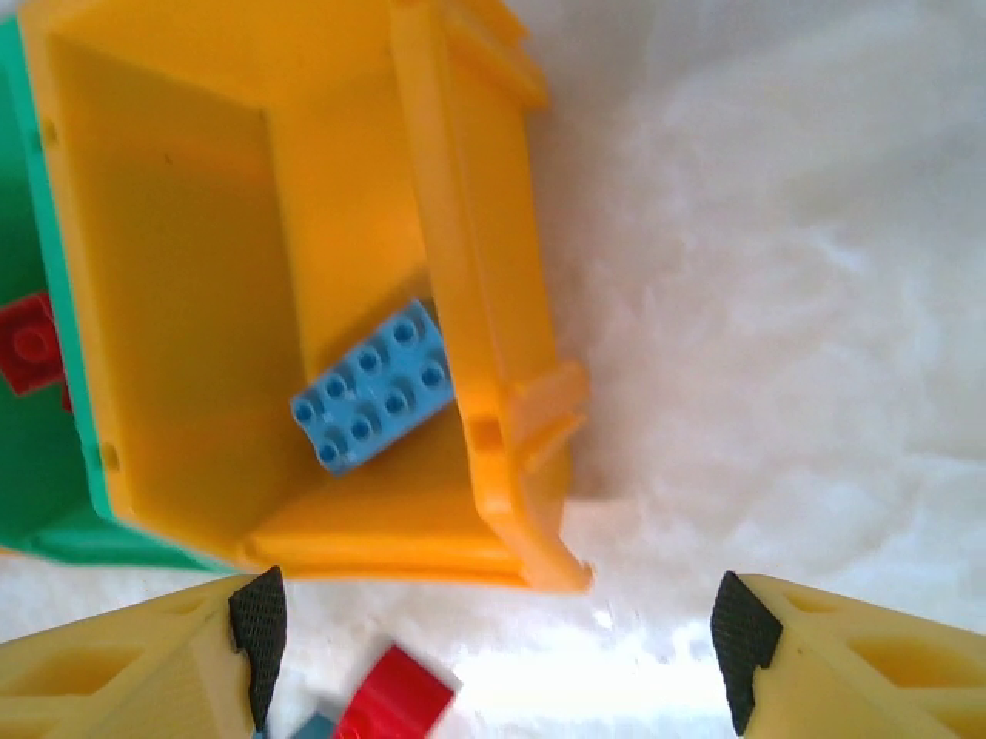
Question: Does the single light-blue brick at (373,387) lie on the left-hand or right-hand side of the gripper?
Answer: It's left for the single light-blue brick at (373,387).

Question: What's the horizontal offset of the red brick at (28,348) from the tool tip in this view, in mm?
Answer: Estimate: 179 mm to the left.

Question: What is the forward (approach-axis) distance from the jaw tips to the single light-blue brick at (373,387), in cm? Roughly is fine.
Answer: 11 cm more.

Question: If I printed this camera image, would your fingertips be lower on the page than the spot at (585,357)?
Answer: Yep.

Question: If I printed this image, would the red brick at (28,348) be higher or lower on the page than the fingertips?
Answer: In the image, the red brick at (28,348) appears higher than the fingertips.

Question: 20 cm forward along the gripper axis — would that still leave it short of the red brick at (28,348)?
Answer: nope

